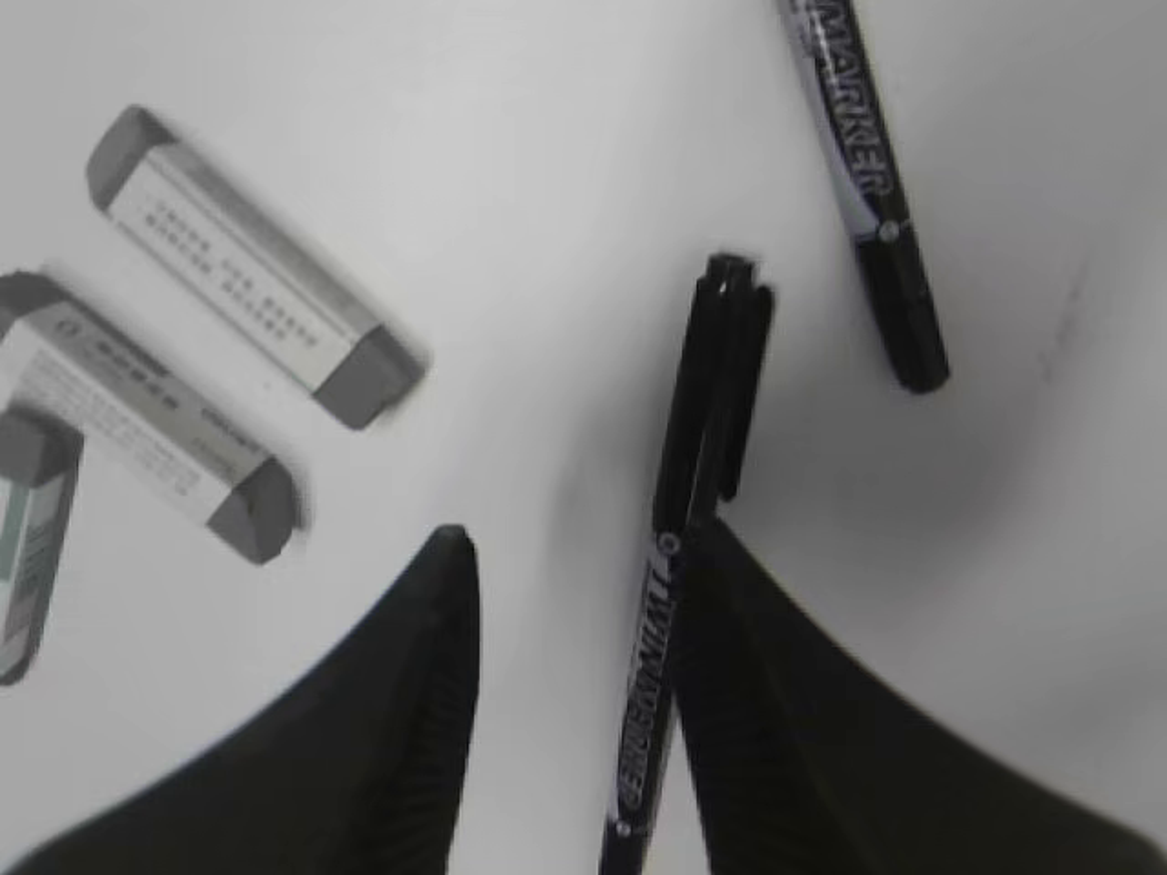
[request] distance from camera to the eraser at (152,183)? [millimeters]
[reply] 145 millimeters
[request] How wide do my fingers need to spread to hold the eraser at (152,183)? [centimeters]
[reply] 1.7 centimeters
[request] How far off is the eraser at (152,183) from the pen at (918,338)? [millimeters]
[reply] 127 millimeters
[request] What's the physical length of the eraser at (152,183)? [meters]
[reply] 0.064 meters
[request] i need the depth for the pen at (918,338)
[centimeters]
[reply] 14.7 centimeters
